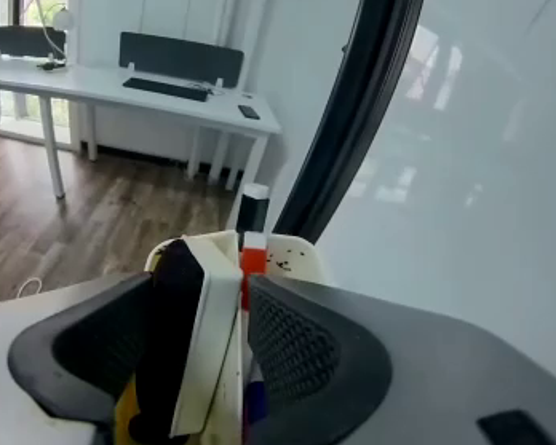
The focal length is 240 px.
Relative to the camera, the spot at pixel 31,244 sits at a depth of 84.6 centimeters.
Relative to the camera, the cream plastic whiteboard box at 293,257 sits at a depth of 17.5 centimeters.
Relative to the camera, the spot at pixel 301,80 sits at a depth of 110.5 centimeters.
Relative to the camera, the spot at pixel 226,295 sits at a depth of 10.1 centimeters.
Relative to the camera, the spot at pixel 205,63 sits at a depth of 118.4 centimeters.
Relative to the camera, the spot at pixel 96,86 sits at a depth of 79.9 centimeters.
